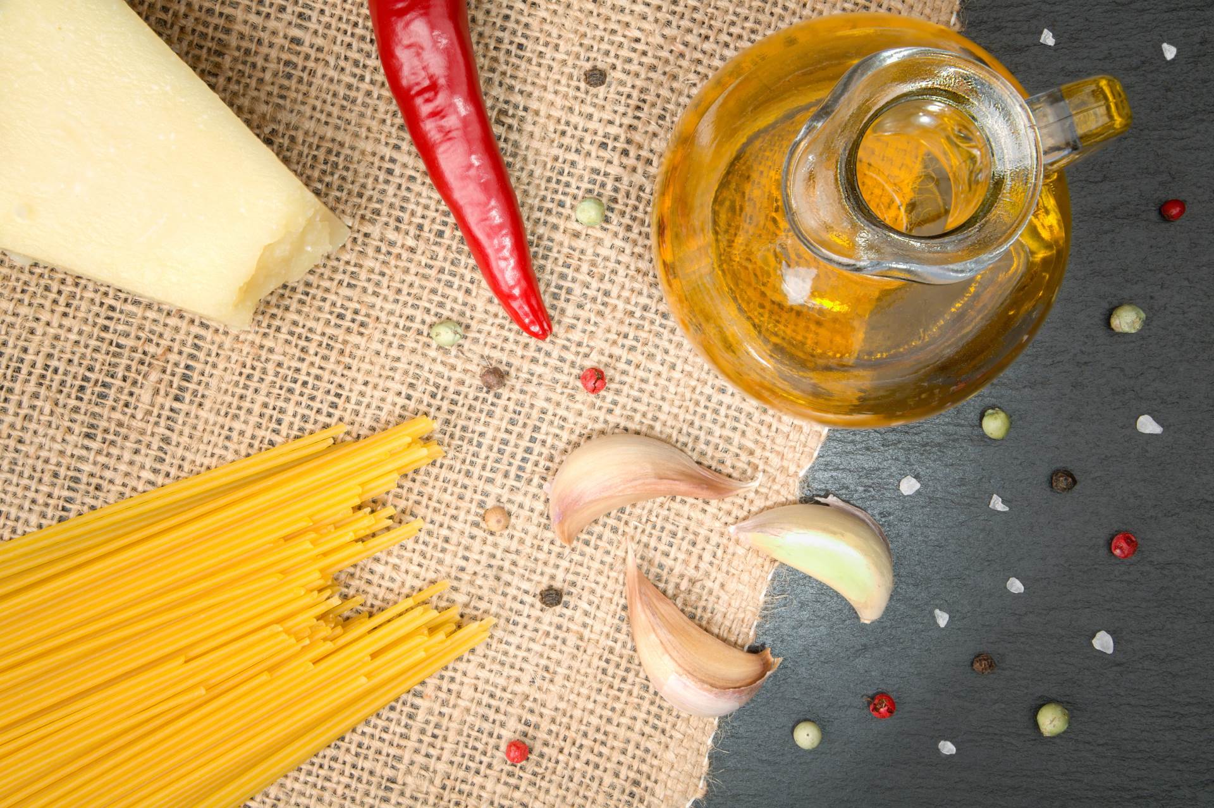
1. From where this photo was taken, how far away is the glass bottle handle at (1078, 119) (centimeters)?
The range from the camera to the glass bottle handle at (1078, 119) is 14 cm.
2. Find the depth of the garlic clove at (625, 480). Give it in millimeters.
The garlic clove at (625, 480) sits 217 mm from the camera.
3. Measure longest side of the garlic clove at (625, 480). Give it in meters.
Judging from the image, the garlic clove at (625, 480) is about 0.04 m long.
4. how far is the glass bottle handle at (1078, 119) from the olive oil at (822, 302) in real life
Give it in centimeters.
Between the olive oil at (822, 302) and the glass bottle handle at (1078, 119), the distance is 4 cm.
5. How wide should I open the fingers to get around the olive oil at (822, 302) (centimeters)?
The breadth of the olive oil at (822, 302) is about 6 cm.
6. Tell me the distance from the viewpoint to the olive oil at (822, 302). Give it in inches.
The camera sees the olive oil at (822, 302) at a depth of 6 in.
